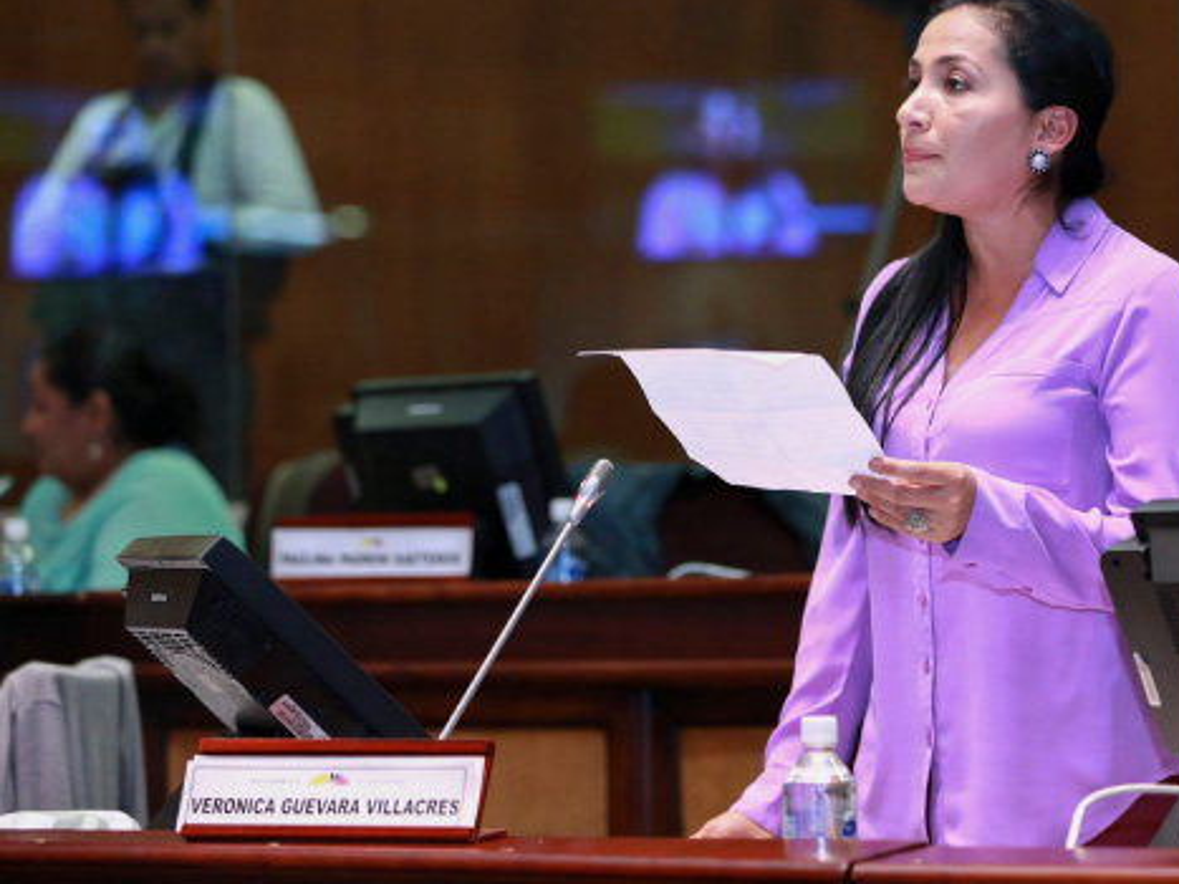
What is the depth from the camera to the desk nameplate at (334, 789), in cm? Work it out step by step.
Edge pixels: (182, 787), (488, 789)
Real size across the view ≈ 24.5 cm
Size in pixels = √((488 − 182)² + (789 − 787)²) = 306 px
Focal length ≈ 4320 px
Distance from the camera = focal length × real size ÷ size in pixels = 4320 × 24.5 ÷ 306 = 345.9 cm
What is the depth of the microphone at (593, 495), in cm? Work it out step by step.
Edge pixels: (609, 459), (571, 522)
Real size across the view ≈ 6.9 cm
Size in pixels = √((609 − 571)² + (522 − 459)²) = 74 px
Distance from the camera = focal length × real size ÷ size in pixels = 4320 × 6.9 ÷ 74 = 402.8 cm
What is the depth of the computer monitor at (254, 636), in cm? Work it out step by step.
Edge pixels: (118, 557), (427, 735)
Real size across the view ≈ 33.0 cm
Size in pixels = √((427 − 118)² + (735 − 557)²) = 357 px
Distance from the camera = focal length × real size ÷ size in pixels = 4320 × 33.0 ÷ 357 = 399.3 cm
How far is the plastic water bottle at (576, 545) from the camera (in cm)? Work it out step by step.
Edge pixels: (568, 498), (562, 583)
Real size across the view ≈ 15.6 cm
Size in pixels = √((568 − 562)² + (583 − 498)²) = 85 px
Distance from the camera = focal length × real size ÷ size in pixels = 4320 × 15.6 ÷ 85 = 792.8 cm
